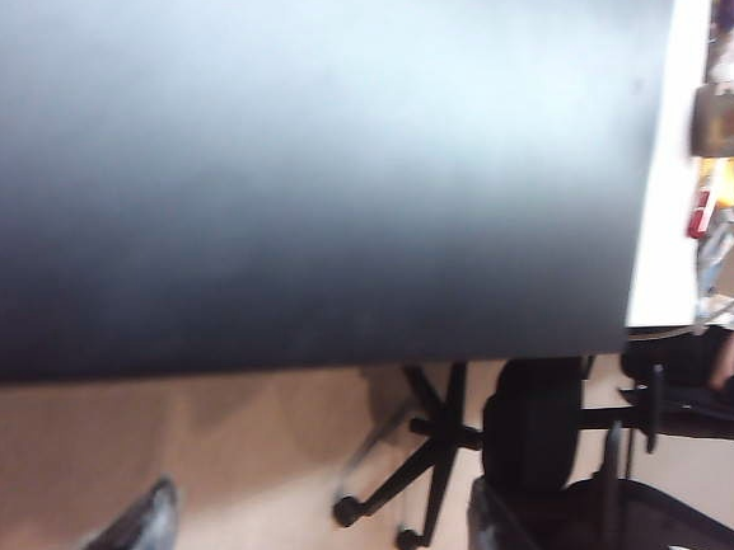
### The spot at x=514, y=440 and the spot at x=219, y=207: which of them is farther from the lens? Format: JSON
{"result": "spot at x=514, y=440"}

### What distance separates the spot at x=536, y=398 from the camera in centimetres? Format: JSON
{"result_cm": 136}

### I want to know how far the spot at x=701, y=438 is from the camera. In centimetres, please. Format: JSON
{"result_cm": 311}

### Measure the straight-line distance from the spot at x=536, y=398 to the spot at x=701, y=438. In centimetres, please. Format: JSON
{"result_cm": 233}

